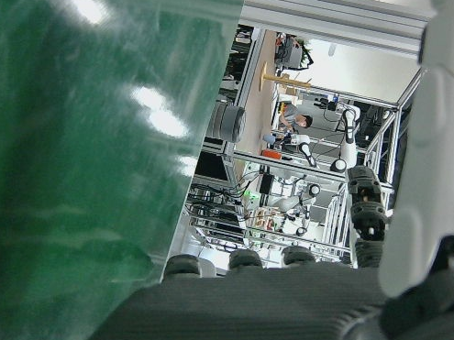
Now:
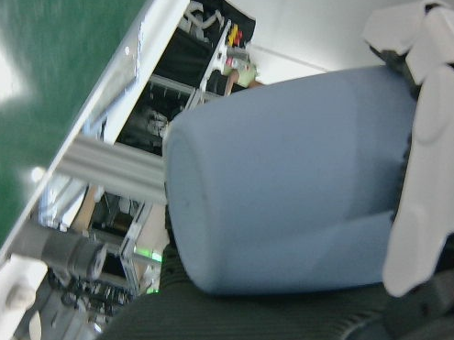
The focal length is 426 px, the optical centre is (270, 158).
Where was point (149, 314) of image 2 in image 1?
on the gripper
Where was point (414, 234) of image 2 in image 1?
moved
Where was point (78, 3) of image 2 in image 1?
out of view
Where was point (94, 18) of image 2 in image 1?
out of view
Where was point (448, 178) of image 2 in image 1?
moved
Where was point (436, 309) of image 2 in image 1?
on the gripper
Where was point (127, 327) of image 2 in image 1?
on the gripper
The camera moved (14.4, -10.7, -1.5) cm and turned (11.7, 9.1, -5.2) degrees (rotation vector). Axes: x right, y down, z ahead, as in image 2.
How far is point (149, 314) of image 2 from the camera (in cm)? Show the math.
In image 1: it moves with the camera, so can't triangulate
Estimated depth ~ 12.7 cm
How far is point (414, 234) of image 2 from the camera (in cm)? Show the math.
In image 1: it moved, so can't triangulate
Estimated depth ~ 11.9 cm
